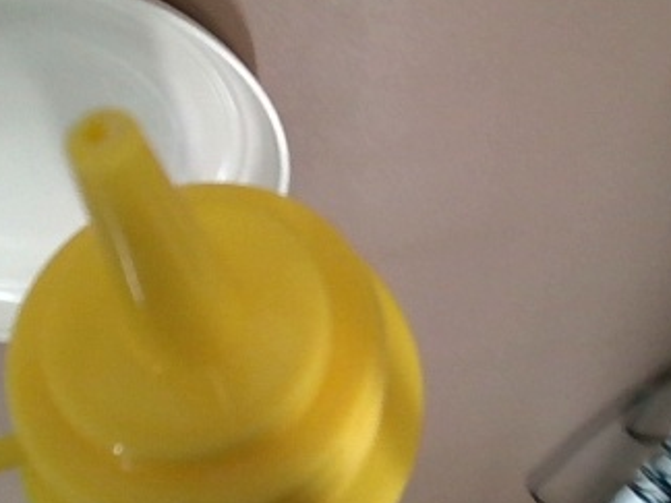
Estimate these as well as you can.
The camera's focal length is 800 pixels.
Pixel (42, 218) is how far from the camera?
34.2 cm from the camera.
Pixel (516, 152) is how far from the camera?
38.6 cm from the camera.
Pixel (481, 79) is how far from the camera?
33.8 cm from the camera.
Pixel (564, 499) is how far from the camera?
105.0 cm from the camera.
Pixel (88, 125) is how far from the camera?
7.7 cm from the camera.
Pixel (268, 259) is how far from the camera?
8.8 cm from the camera.
